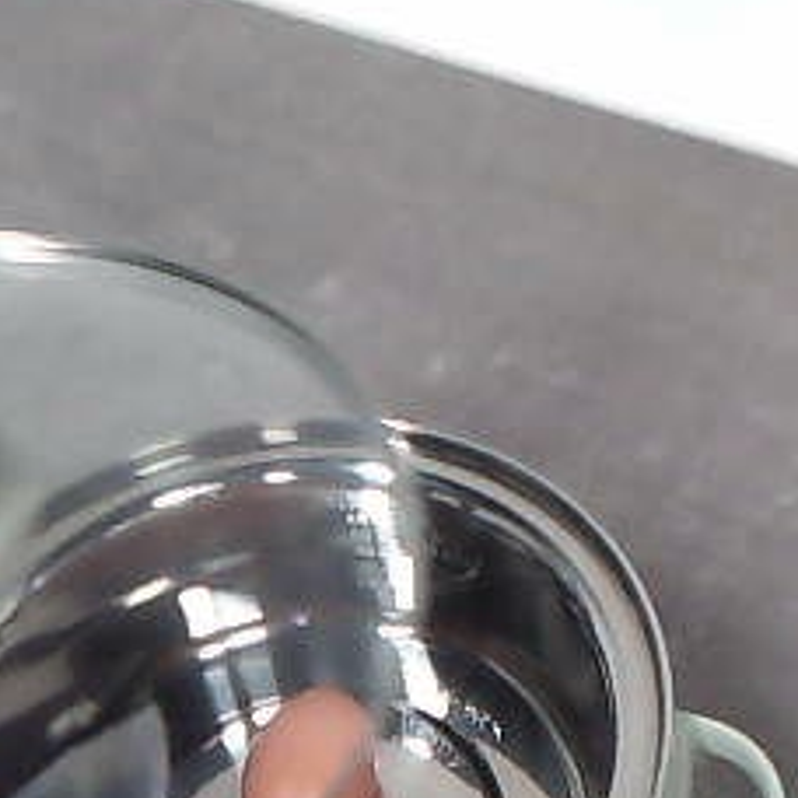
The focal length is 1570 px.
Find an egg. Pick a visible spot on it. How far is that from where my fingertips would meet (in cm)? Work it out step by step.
Where the fingertips would meet: pixel (632, 698), depth ≈ 13.4 cm
Egg: pixel (306, 785), depth ≈ 50.1 cm
Forward = object depth − fingertip depth = 50.1 − 13.4 = 36.7 cm
Right of the fingertips ≈ -10.4 cm
Down from the fingertips ≈ 9.9 cm
Total distance = √(forward² + right² + down²) = √(36.7² + (-10.4)² + 9.9²) = 39.4 cm
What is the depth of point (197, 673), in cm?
55.1
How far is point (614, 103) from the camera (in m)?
0.910
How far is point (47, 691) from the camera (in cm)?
51.7
